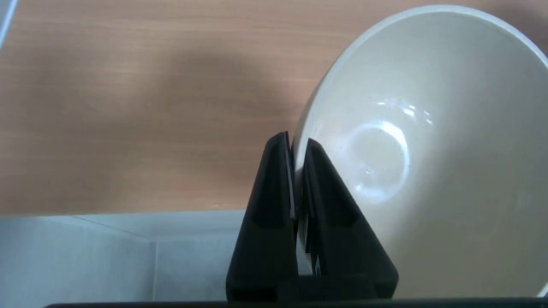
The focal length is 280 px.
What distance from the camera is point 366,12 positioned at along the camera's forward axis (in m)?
0.40

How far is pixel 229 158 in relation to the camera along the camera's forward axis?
309mm

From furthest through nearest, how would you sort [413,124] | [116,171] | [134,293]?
[134,293] > [116,171] > [413,124]

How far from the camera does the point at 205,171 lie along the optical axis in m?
0.30

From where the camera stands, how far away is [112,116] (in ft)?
0.99

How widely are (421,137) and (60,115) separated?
340mm

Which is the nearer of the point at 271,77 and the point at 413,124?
the point at 413,124

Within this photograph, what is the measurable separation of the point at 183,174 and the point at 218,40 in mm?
177

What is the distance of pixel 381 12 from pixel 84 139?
416 millimetres

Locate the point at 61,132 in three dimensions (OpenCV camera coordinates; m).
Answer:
(-0.220, -0.027, 0.287)

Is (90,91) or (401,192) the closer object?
(401,192)

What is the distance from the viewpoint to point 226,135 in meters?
0.32

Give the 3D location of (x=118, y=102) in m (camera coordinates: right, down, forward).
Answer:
(-0.171, -0.061, 0.307)

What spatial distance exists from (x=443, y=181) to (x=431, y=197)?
1.3cm

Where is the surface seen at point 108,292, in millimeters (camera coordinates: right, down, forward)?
(-349, 284, 585)

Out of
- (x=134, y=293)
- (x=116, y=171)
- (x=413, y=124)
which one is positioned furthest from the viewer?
(x=134, y=293)

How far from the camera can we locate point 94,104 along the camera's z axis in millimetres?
301

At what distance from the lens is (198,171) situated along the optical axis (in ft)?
0.98

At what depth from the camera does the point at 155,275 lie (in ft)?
3.08

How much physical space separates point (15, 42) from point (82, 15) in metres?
0.07

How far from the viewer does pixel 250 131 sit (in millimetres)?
322

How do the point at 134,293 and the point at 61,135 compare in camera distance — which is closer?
the point at 61,135

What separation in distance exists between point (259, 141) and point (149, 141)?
11.9 centimetres
